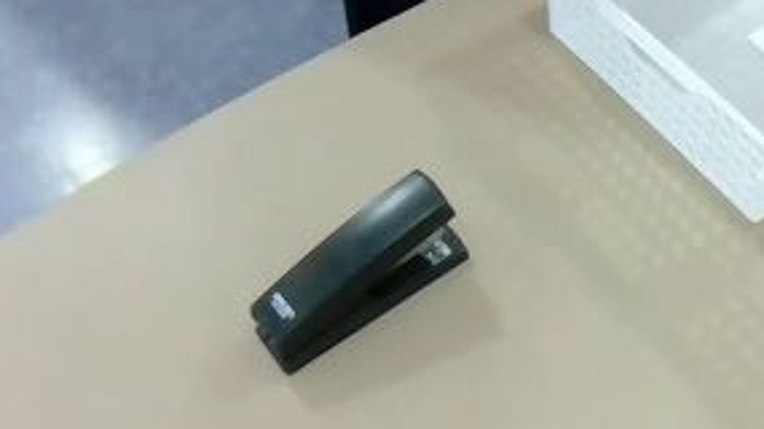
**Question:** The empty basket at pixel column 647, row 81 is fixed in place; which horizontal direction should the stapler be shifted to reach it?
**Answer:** Right.

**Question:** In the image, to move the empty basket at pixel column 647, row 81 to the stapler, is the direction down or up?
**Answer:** Down.

